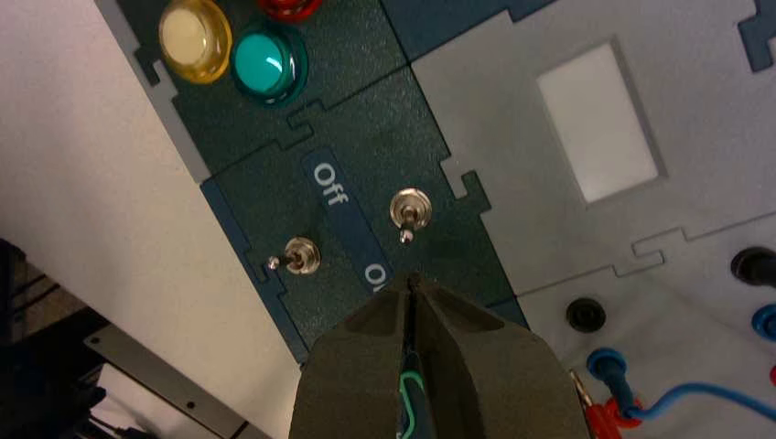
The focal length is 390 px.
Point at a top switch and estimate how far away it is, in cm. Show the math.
Position in the image: (407, 211)
Edges: (402, 190), (419, 229)
Span in pixels = sqrt((419 - 402)^2 + (229 - 190)^2) = 43 px
True span: about 1.7 cm
Distance = focal length * true span / span in pixels = 390 * 1.7 / 43 = 15.4 cm
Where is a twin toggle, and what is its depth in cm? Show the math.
Position in the image: (296, 258)
Edges: (292, 273), (299, 237)
Span in pixels = sqrt((299 - 292)^2 + (273 - 237)^2) = 37 px
True span: about 1.6 cm
Distance = focal length * true span / span in pixels = 390 * 1.6 / 37 = 16.9 cm
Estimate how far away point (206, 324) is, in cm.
31.6
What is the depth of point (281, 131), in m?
0.160
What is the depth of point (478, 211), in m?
0.151
